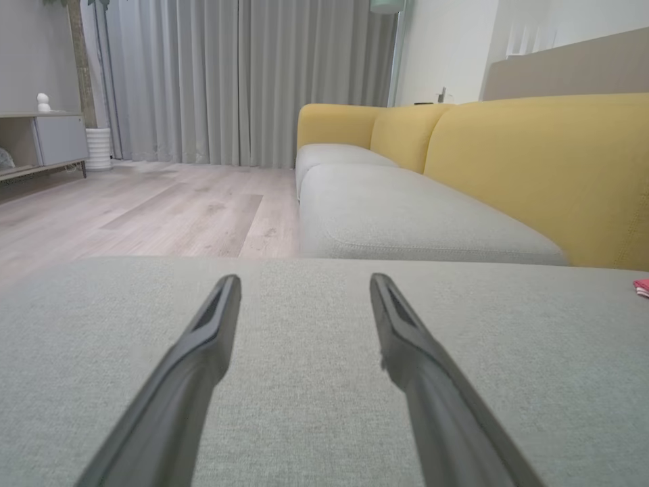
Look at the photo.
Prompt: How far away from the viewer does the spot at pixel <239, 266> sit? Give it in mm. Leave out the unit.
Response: 433

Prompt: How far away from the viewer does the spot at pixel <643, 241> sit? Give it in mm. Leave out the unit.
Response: 664

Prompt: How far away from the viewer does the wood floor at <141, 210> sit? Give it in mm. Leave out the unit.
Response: 1837

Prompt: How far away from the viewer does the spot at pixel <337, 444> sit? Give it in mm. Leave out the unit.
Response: 201

